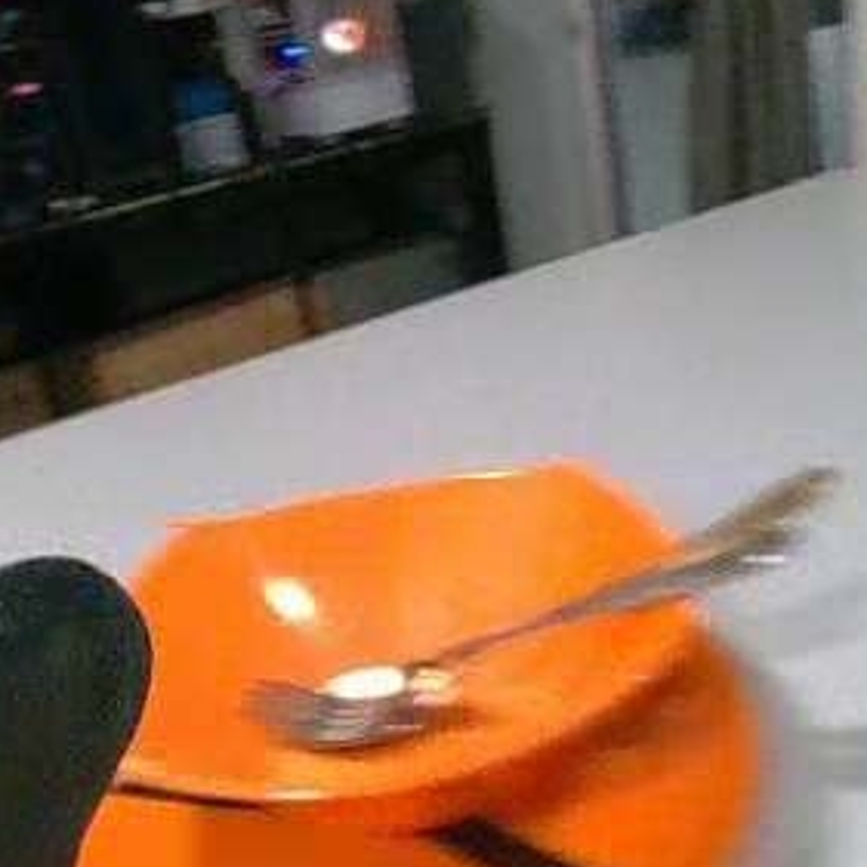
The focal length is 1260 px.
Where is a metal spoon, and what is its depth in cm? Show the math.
Location: (368, 705)
Opposite edges: (275, 732), (793, 531)
Apparent size = sqrt((793 - 275)^2 + (732 - 531)^2) = 556 px
Actual size: about 16.6 cm
Depth = focal length * actual size / apparent size = 1260 * 16.6 / 556 = 37.6 cm
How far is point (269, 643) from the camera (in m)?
0.412
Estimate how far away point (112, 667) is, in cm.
9.7
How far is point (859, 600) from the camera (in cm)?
43.3
